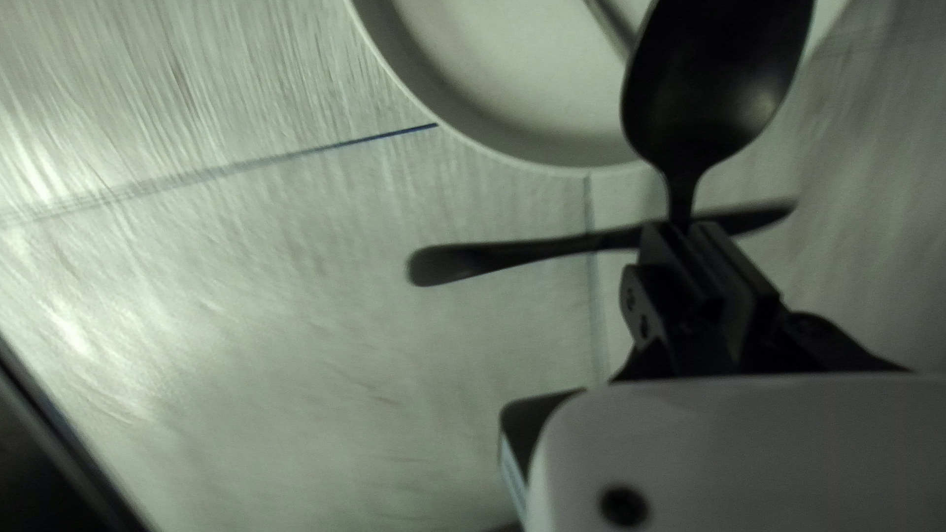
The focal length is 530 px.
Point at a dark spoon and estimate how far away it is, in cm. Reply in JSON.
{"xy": [708, 82], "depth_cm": 12.9}
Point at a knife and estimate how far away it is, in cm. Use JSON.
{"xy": [517, 254], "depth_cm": 30.1}
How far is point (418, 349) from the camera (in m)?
0.317
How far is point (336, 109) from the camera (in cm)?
24.5
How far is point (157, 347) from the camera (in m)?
0.281
